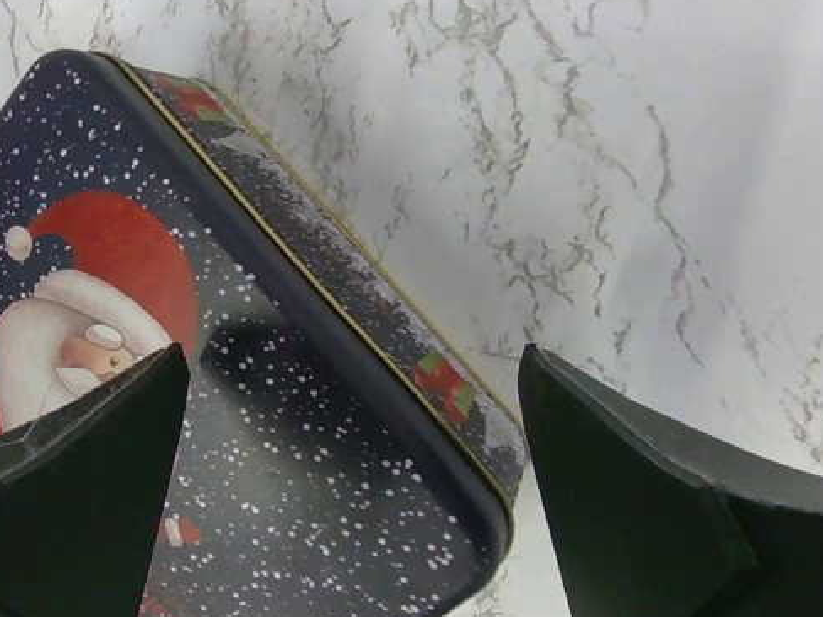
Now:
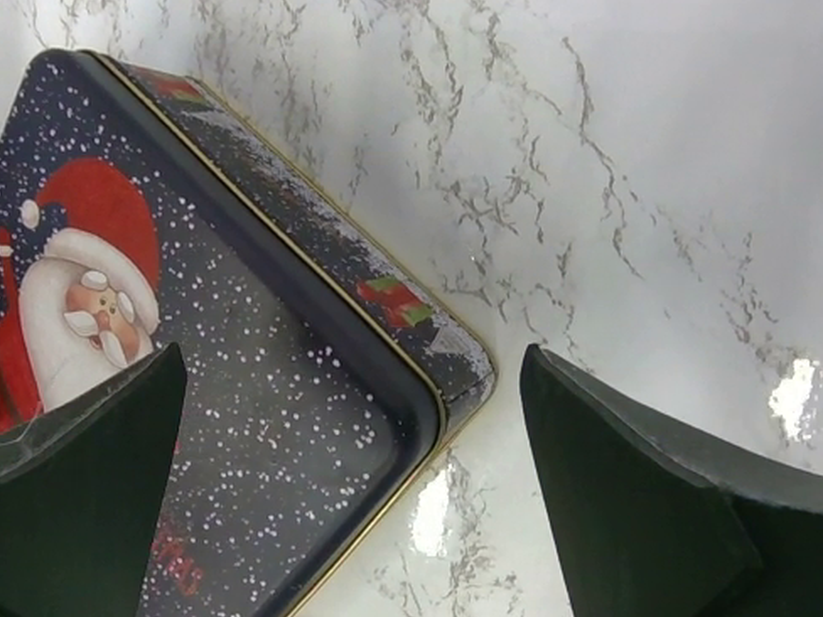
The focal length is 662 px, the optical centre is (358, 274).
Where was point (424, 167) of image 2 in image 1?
[475, 220]
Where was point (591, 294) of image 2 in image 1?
[646, 375]
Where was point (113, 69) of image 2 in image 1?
[139, 84]
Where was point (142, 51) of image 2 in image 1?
[139, 40]
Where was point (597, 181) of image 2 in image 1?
[667, 261]
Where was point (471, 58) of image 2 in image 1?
[542, 110]
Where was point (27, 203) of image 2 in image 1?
[16, 229]
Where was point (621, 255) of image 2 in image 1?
[683, 340]
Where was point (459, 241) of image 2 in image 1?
[507, 304]
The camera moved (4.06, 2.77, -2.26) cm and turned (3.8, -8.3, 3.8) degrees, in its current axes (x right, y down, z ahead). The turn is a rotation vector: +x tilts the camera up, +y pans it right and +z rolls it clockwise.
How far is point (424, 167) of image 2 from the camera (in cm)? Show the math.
Match in image 1: (475, 220)
Lens distortion: small
Without the rotation = (475, 220) rotated by (-3.8, 8.3, -3.8) degrees = (574, 252)
Shift in x = 574 − 424 = 150 px
Pixels from centre = 574 − 358 = 216 px
Depth = (focal length × move right − pixels from centre × move ahead) ÷ shift = (662 × 4.06 − 216 × (-2.26)) ÷ 150 = (2687.72 − (-488.16)) ÷ 150 = 3175.88 ÷ 150 = 21.2 cm
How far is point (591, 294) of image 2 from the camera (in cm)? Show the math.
Match in image 1: (646, 375)
Lens distortion: small
Without the rotation = (646, 375) rotated by (-3.8, 8.3, -3.8) degrees = (781, 406)
Shift in x = 781 − 591 = 190 px
Pixels from centre = 781 − 358 = 423 px
Depth = (focal length × move right − pixels from centre × move ahead) ÷ shift = (662 × 4.06 − 423 × (-2.26)) ÷ 190 = (2687.72 − (-955.98)) ÷ 190 = 3643.7 ÷ 190 = 19.2 cm
